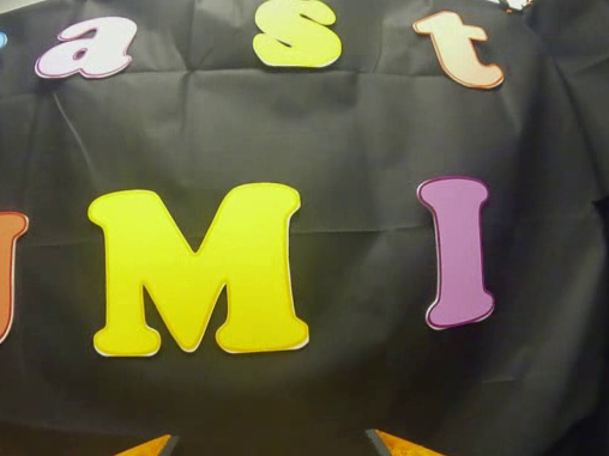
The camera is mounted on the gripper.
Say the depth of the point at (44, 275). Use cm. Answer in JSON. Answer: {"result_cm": 53.6}
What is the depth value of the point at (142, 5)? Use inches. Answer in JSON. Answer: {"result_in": 28.4}
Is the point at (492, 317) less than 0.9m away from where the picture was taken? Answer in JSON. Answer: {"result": true}
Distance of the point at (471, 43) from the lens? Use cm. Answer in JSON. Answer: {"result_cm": 88.4}
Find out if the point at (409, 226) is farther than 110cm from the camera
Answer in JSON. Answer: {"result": false}
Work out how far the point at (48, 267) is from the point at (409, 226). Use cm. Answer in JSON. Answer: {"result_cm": 63.4}
